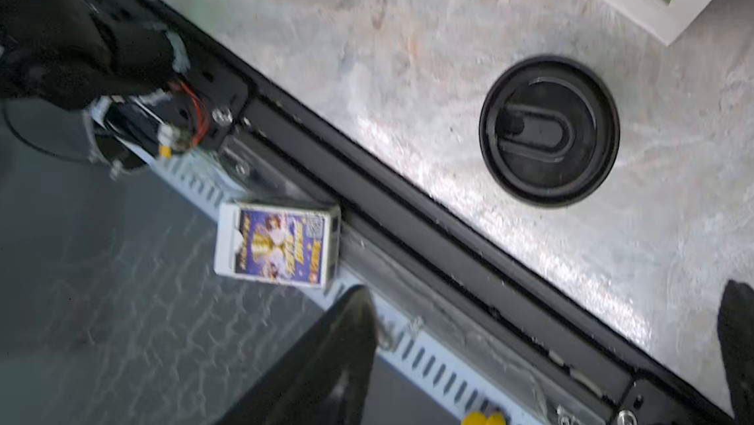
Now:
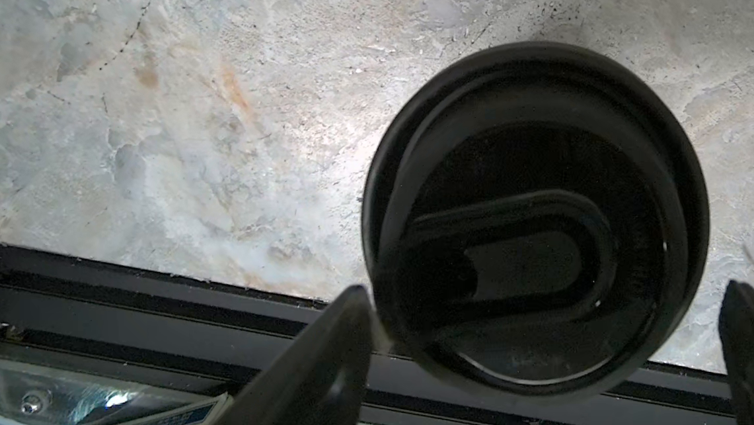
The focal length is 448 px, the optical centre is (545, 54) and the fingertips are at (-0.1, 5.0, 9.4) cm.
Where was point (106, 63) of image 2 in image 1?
[361, 10]
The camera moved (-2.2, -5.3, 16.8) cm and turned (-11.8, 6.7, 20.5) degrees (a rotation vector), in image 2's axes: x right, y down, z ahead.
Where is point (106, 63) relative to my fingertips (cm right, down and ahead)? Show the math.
Same point in image 1: (361, 10)
Lens distortion: small
With the camera's turn undone = (361, 10) rotated by (11.8, -6.7, -20.5) degrees = (270, -5)
Parallax in x = 270 − 106 = 164 px
Pixels from centre = 270 − 545 = -275 px
Depth = (focal length × move right − pixels from centre × move ahead) / parallax = (448 × (-2.2) − (-275) × 16.8) / 164 = (-985.6 − (-4620)) / 164 = 3634.4 / 164 = 22.2 cm
Right of the camera ≈ -21.9 cm
Down from the camera ≈ 0.4 cm
From the fingertips = (right, down, depth) − fingertips = (-21.9, 0.4, 22.2) − (-0.1, 5.0, 9.4) = (-21.8, -4.6, 12.8) cm
Is that point where the fingertips would close? no
